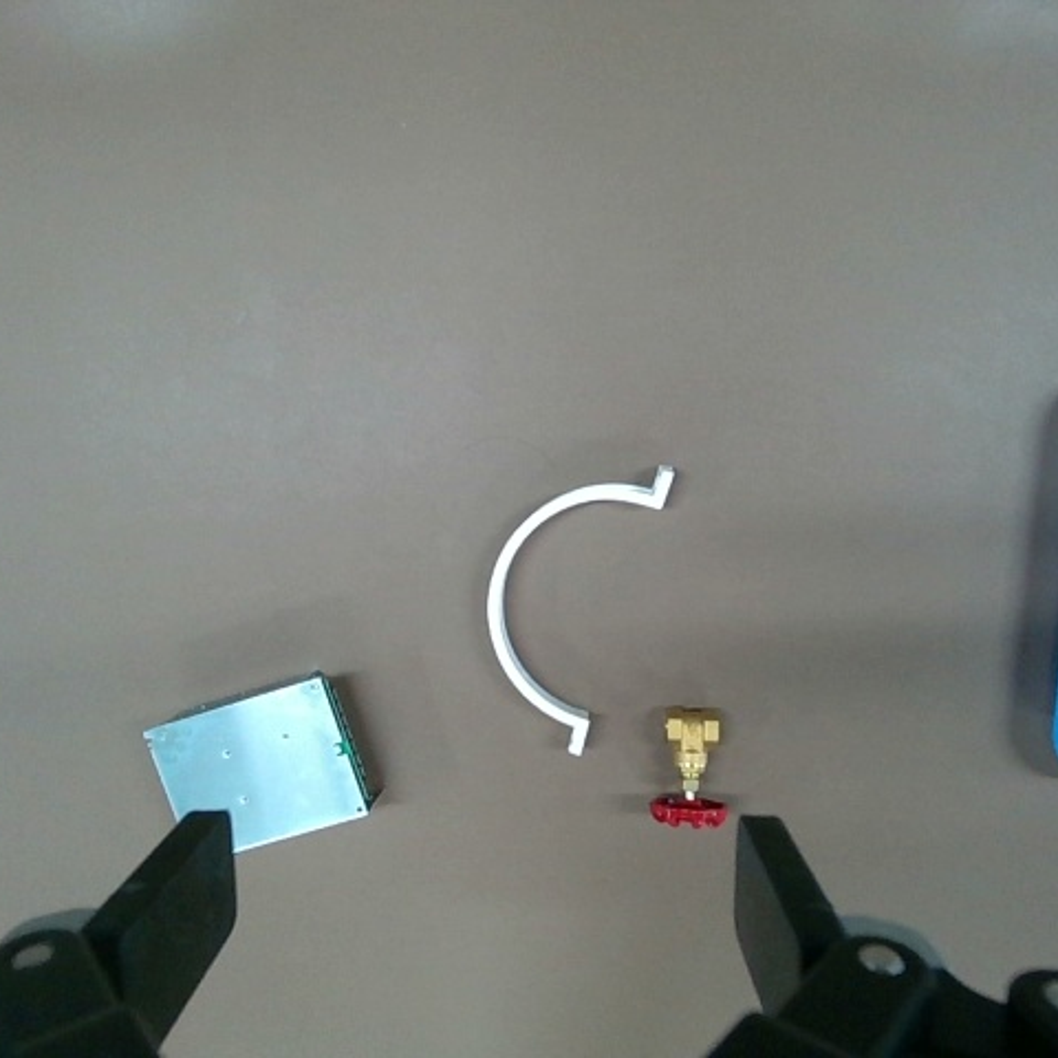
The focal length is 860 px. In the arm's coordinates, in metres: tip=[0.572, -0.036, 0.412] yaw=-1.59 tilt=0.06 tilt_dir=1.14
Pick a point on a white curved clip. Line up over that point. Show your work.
White curved clip: pixel (651, 497)
Spot straight below the gripper: (560, 591)
Offset right in the image ≈ 0.060 m
Offset up in the image ≈ 0.063 m
Image right, in the arm's axes = (cos(yaw), sin(yaw)) = (cos(-1.59), sin(-1.59)) = (-0.019, -1.000)
Image up, in the arm's axes = (-sin(yaw), cos(yaw)) = (1.000, -0.019)
Move = offset right · image right + offset up · image up = 0.060 · (-0.019, -1.000) + 0.063 · (1.000, -0.019) = (0.062, -0.061) m
New position = tip + move = (0.572, -0.036) + (0.062, -0.061) = (0.634, -0.097) m
Distance to move = √(0.062² + (-0.061)²) = 0.087 m
Lined up to begin with (within 0.02 m)? 0.087 ≥ 0.02, so no
